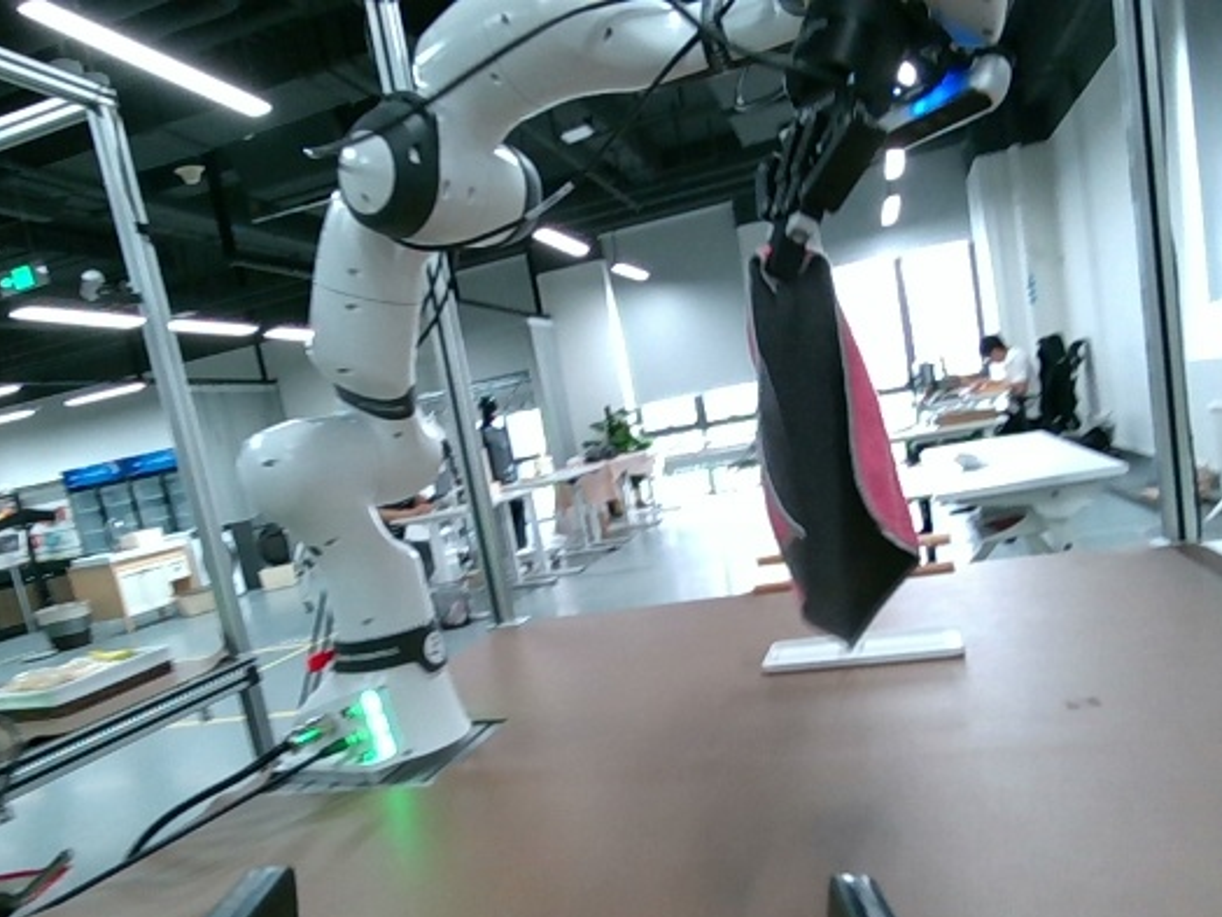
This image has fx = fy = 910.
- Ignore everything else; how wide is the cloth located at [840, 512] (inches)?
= 3.7
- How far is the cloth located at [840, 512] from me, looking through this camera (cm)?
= 68.1
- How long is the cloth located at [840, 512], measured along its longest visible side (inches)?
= 10.7
